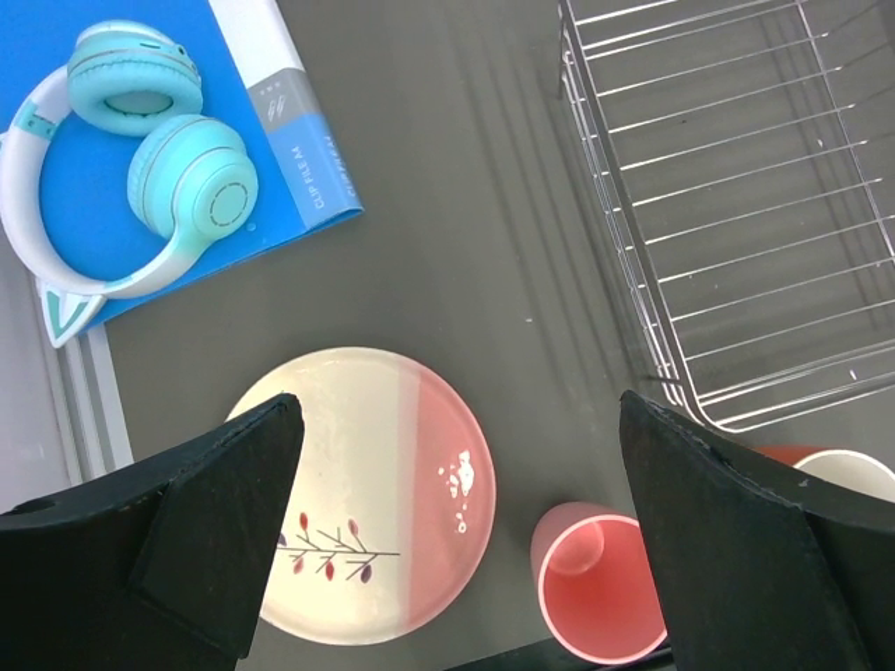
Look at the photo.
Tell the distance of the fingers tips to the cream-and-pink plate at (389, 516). ~27.3 cm
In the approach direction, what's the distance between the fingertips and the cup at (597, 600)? ~1.4 cm
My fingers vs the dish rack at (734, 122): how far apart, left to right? 22.0 cm to the right
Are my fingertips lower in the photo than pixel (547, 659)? No
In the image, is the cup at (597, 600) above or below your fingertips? Below
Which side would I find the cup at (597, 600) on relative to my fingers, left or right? Right
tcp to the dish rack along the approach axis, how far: ~33.1 cm
